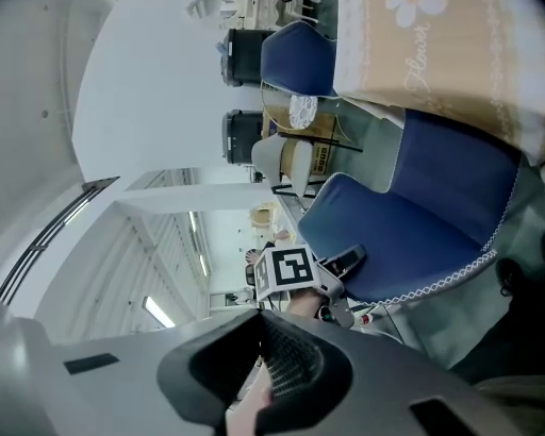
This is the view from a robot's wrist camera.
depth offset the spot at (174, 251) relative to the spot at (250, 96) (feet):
5.5
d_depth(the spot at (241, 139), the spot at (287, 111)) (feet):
0.9
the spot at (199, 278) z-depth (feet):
15.9
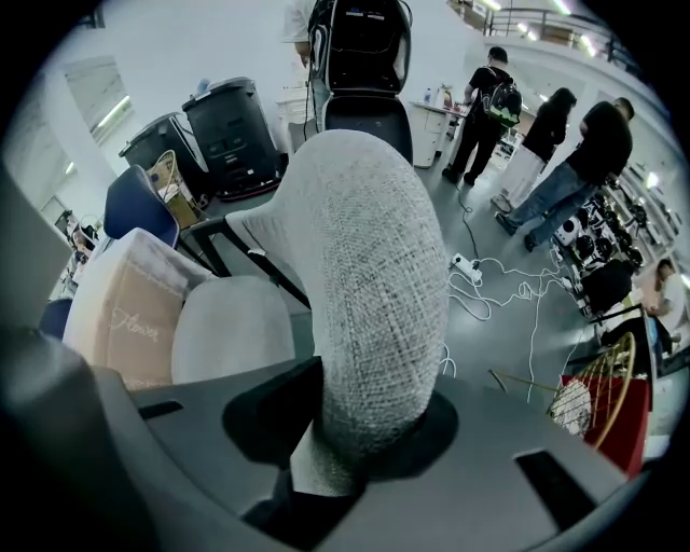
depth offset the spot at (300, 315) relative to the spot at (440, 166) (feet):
-3.0
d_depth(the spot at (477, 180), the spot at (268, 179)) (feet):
1.0
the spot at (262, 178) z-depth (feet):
4.3
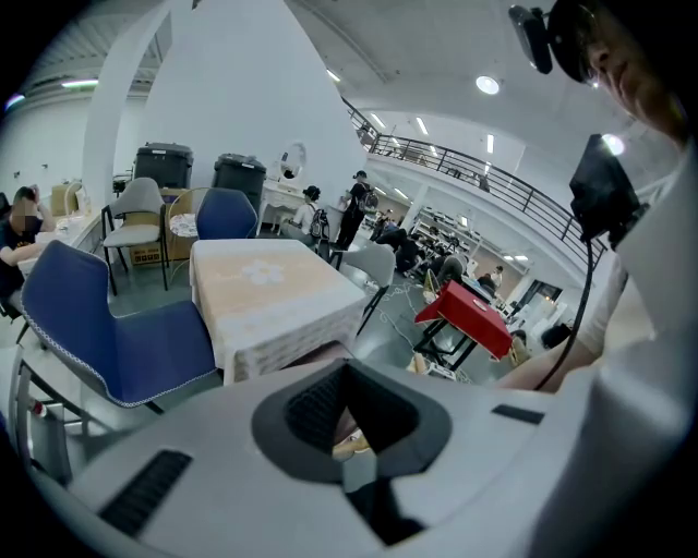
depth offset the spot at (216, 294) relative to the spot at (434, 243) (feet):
-13.4
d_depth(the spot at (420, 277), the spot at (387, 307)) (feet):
6.6
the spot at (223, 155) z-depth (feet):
4.3
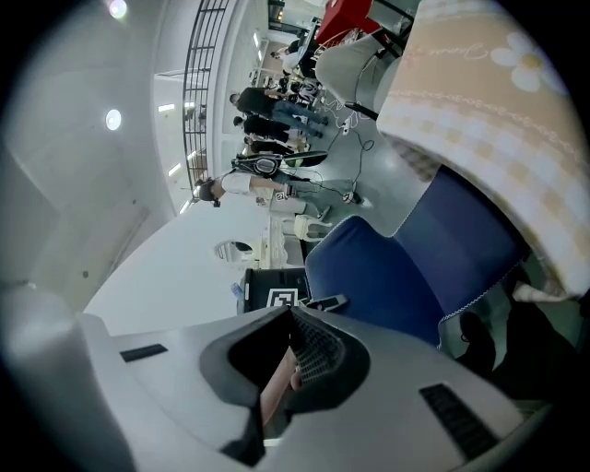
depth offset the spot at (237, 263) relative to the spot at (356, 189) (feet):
2.0
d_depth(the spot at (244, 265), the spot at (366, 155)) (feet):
2.5
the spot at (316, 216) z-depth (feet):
7.4
